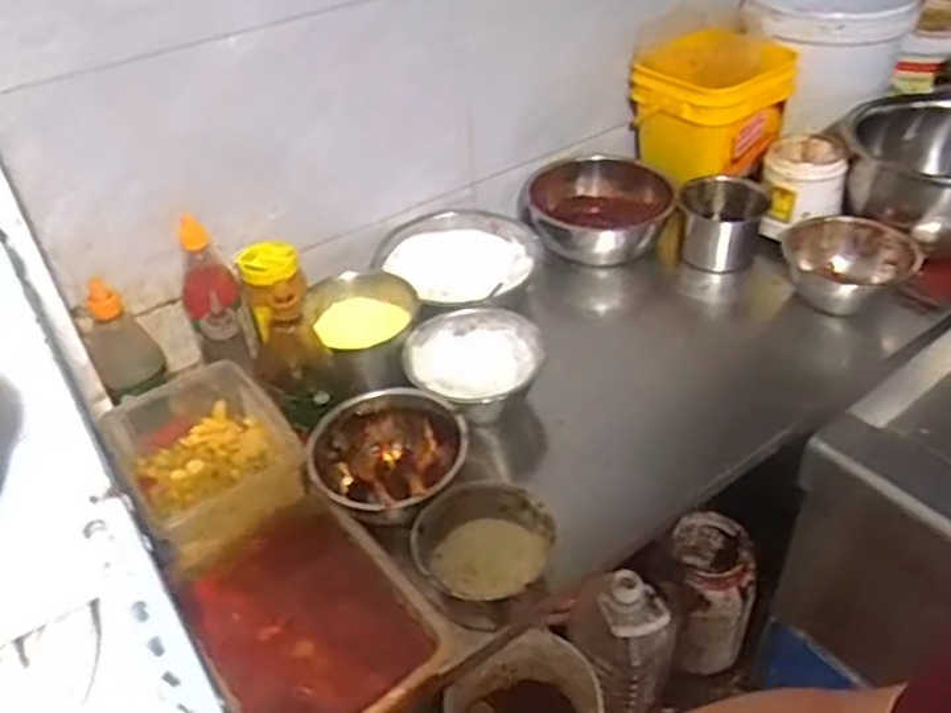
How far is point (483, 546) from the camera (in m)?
0.765
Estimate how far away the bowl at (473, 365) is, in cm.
102.9
